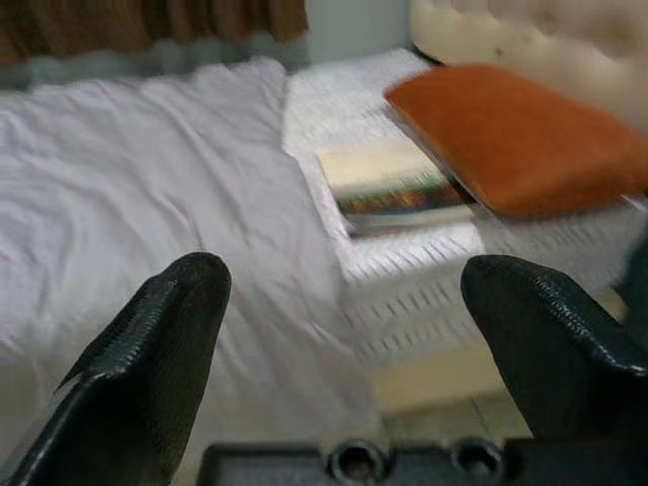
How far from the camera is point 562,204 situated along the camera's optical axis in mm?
509

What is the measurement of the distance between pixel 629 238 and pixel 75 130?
1.102 m

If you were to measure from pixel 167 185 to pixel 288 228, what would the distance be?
241 millimetres

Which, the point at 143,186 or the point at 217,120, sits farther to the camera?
the point at 217,120

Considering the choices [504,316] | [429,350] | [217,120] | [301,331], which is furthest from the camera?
[217,120]

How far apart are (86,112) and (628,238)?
3.803 ft

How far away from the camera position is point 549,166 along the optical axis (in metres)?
0.502

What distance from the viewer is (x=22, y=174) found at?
789 mm

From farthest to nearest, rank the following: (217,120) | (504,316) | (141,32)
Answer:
(141,32) → (217,120) → (504,316)

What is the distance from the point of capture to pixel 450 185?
0.648m

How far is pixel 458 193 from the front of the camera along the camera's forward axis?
627 millimetres

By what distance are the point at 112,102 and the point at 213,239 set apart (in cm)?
72.2

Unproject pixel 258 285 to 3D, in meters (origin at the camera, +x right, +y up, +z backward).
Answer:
(-0.082, -0.057, -0.524)

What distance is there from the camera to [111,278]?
1.710ft

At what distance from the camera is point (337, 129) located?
2.858 ft

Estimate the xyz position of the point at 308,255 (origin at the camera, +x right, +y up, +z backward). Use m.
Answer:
(-0.020, -0.020, -0.553)

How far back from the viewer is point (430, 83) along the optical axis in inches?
30.68

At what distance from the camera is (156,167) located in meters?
0.759

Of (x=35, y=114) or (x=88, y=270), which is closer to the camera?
(x=88, y=270)

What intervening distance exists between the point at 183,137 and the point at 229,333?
49.4 centimetres

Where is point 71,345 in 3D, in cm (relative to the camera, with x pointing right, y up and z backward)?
(-29.8, -12.5, -48.5)

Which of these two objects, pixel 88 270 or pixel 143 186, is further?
pixel 143 186

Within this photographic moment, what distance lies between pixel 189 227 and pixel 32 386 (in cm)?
26.4
